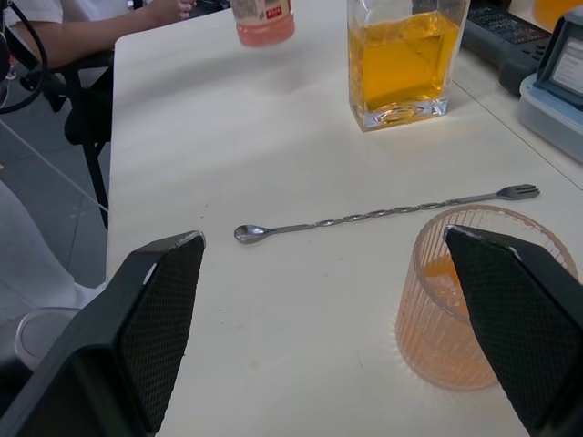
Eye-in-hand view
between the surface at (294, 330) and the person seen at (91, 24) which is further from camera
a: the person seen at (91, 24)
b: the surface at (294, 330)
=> a: the person seen at (91, 24)
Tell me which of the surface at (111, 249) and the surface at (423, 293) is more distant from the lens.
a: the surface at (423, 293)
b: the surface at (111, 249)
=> b: the surface at (111, 249)
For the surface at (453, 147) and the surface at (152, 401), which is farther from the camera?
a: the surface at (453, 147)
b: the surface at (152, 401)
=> a: the surface at (453, 147)
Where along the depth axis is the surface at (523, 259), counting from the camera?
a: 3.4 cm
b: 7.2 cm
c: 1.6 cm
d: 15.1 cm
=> b: 7.2 cm
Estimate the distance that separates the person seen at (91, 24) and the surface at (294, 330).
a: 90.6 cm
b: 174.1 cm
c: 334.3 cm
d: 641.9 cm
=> a: 90.6 cm
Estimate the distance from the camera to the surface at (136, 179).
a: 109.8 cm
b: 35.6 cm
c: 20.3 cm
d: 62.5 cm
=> b: 35.6 cm
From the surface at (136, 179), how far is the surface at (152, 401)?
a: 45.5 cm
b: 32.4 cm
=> b: 32.4 cm
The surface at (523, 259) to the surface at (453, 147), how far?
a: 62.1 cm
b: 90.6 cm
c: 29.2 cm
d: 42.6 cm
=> c: 29.2 cm
